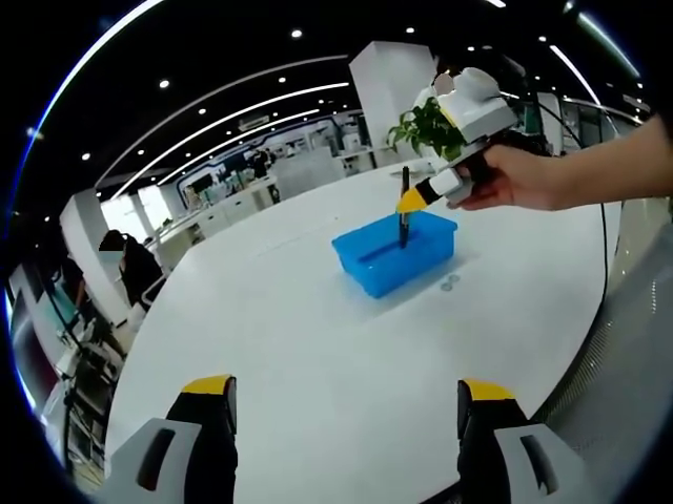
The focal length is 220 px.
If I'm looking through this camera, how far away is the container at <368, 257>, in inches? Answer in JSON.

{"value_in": 15.1}

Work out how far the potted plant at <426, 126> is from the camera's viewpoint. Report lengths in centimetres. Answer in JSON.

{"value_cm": 57.6}

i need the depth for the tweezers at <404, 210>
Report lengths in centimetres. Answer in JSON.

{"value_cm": 25.2}

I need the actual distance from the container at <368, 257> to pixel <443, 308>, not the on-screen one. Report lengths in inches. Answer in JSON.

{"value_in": 6.6}

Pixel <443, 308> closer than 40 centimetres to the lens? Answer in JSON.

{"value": true}

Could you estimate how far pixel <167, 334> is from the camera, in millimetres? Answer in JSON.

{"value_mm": 365}

